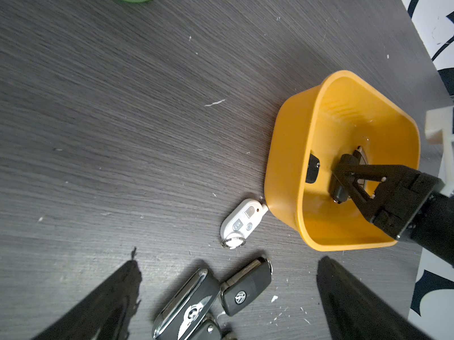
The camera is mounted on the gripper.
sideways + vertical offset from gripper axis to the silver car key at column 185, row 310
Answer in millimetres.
37 millimetres left / 99 millimetres down
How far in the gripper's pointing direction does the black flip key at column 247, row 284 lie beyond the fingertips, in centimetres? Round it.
7 centimetres
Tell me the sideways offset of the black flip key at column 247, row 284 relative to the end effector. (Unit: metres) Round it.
0.02 metres right
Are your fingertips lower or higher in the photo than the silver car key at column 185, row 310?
higher
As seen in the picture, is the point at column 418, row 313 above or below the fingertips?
below
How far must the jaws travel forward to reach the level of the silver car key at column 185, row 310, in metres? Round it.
0.03 metres
